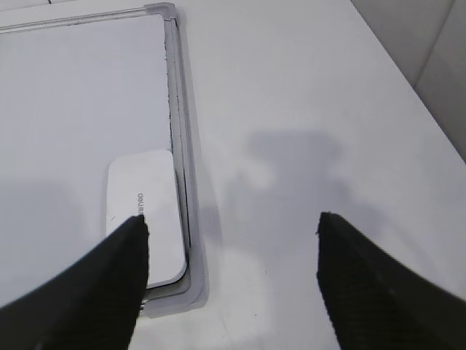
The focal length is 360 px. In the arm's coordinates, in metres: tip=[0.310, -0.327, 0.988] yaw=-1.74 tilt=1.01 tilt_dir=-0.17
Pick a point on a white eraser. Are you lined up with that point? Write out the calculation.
White eraser: at (141, 187)
Going straight down, the gripper lands at: (231, 328)
Error right in the image ~ -0.080 m
Error up in the image ~ 0.118 m
Image right, in the arm's axes = (cos(yaw), sin(yaw)) = (cos(-1.74), sin(-1.74)) = (-0.168, -0.986)
Image up, in the arm's axes = (-sin(yaw), cos(yaw)) = (0.986, -0.168)
Move = error right * image right + error up * image up = -0.080 * (-0.168, -0.986) + 0.118 * (0.986, -0.168) = (0.130, 0.059) m
New position = tip + move = (0.310, -0.327) + (0.130, 0.059) = (0.440, -0.268) m
Length of the move = sqrt(0.130**2 + 0.059**2) = 0.143 m
Lined up (within 0.02 m)? 0.143 >= 0.02, so no
